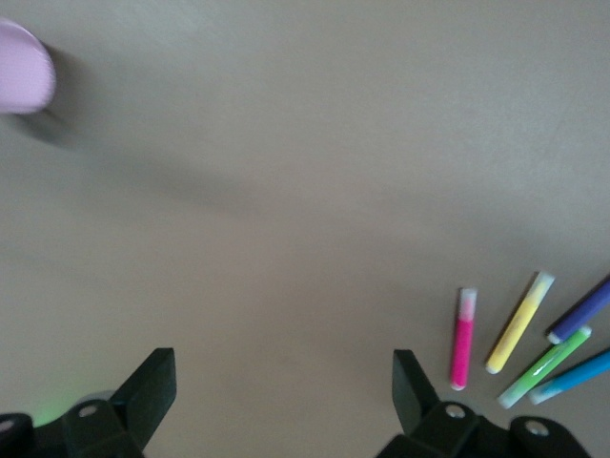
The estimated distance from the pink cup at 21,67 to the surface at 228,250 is 25 centimetres.
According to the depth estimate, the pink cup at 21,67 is 34 centimetres from the camera.
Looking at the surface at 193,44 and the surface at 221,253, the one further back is the surface at 221,253.
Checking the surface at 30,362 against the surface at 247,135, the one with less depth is the surface at 247,135.
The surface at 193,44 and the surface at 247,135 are 10 centimetres apart.
